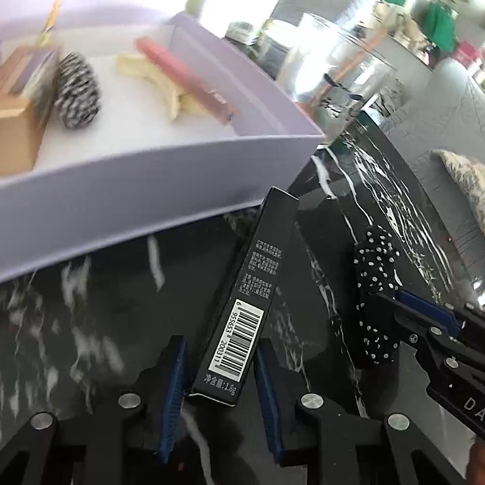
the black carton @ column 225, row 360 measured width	1.7 centimeters
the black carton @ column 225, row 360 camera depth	10.1 centimeters
